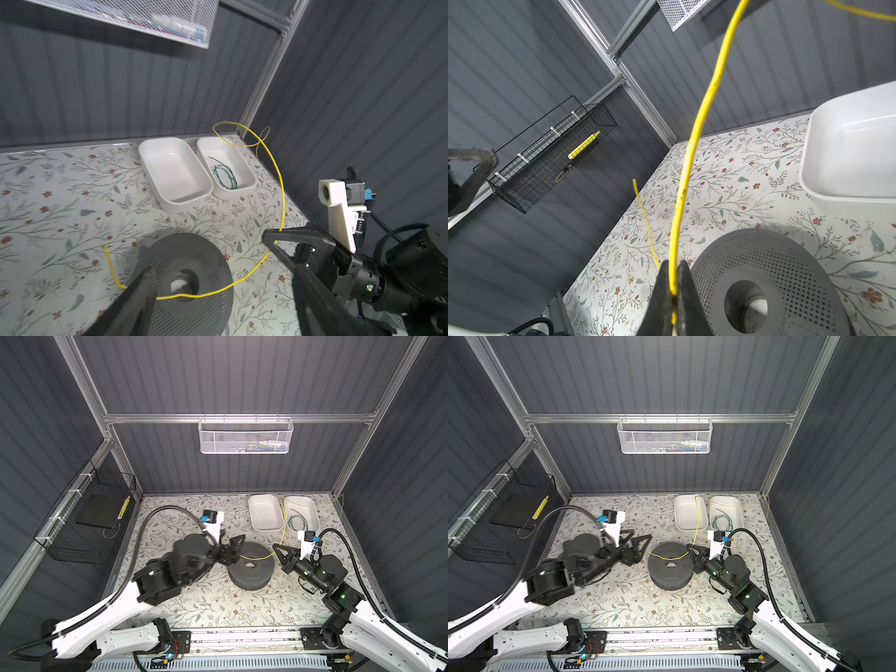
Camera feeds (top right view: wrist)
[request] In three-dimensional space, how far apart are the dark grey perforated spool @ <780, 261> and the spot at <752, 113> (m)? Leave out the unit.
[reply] 0.51
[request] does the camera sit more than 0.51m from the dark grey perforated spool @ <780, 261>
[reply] no
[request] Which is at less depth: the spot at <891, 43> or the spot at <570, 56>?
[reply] spot at <891, 43>
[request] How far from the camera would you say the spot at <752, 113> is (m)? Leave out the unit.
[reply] 0.64
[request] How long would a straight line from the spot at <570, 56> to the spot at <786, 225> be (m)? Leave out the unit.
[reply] 0.86
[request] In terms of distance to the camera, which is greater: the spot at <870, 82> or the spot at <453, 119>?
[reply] spot at <453, 119>
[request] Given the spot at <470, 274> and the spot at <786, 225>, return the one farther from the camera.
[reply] spot at <470, 274>
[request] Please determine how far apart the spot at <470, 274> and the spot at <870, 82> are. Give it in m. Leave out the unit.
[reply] 1.12
